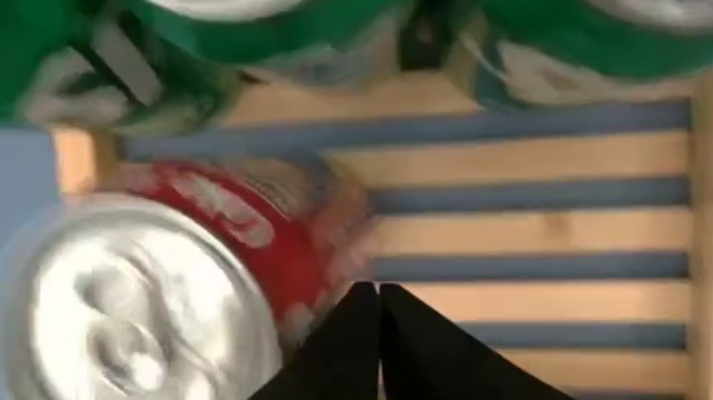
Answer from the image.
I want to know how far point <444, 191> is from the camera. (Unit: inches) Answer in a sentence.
The estimated depth of point <444, 191> from the camera is 7.9 inches.
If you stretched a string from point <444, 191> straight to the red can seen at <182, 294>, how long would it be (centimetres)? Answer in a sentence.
As the crow flies, point <444, 191> to the red can seen at <182, 294> is 12.9 centimetres.
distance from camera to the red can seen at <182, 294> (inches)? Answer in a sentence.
In this image, the depth of the red can seen at <182, 294> is roughly 3.5 inches.
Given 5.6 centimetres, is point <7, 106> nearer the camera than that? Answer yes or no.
No.
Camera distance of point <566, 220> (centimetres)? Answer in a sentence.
The estimated depth of point <566, 220> from the camera is 19.4 centimetres.
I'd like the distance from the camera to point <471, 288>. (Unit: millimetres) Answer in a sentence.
Point <471, 288> has a depth from the camera of 201 millimetres.
